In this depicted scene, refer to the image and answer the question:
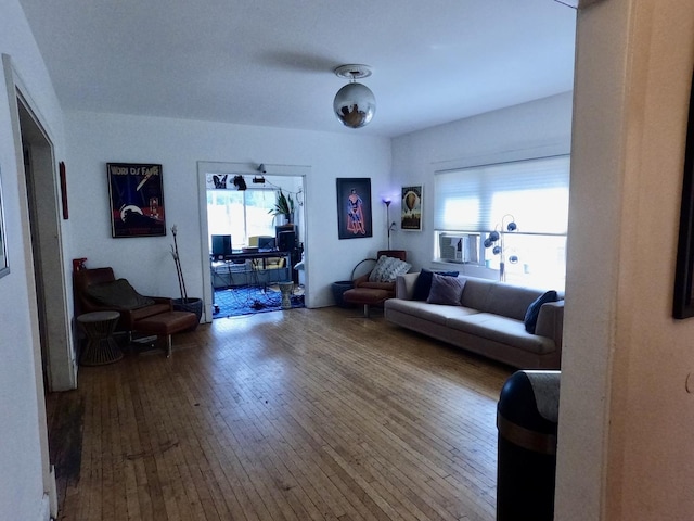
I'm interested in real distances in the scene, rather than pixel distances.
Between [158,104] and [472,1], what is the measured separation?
3.80 meters

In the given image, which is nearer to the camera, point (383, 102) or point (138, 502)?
point (138, 502)

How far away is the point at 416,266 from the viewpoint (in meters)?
6.97

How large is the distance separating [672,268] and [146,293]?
5710 mm

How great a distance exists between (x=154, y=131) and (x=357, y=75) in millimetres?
3152

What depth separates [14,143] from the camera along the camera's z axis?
210cm

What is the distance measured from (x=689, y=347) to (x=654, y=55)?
1.03 meters

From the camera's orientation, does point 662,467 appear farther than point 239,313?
No

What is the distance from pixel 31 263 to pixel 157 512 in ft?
4.97

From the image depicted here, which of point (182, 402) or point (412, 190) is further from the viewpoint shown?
point (412, 190)

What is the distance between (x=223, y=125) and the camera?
5941 mm

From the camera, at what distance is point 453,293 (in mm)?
5195

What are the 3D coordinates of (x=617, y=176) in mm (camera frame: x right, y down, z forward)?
(787, -244, 1189)

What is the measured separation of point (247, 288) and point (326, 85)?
5653 millimetres

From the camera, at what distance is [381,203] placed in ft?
24.2

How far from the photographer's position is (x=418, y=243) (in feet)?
22.6

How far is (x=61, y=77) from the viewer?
12.6ft

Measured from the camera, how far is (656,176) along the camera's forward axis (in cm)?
128

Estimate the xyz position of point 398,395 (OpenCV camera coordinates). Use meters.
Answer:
(0.44, 1.16, 3.52)

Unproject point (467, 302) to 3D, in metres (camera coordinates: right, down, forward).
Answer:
(1.53, 0.53, 5.18)

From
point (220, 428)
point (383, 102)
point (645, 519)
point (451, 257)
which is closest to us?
point (645, 519)

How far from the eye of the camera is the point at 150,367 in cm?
428

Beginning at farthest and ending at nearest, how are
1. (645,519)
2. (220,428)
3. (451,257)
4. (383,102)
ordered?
(451,257), (383,102), (220,428), (645,519)
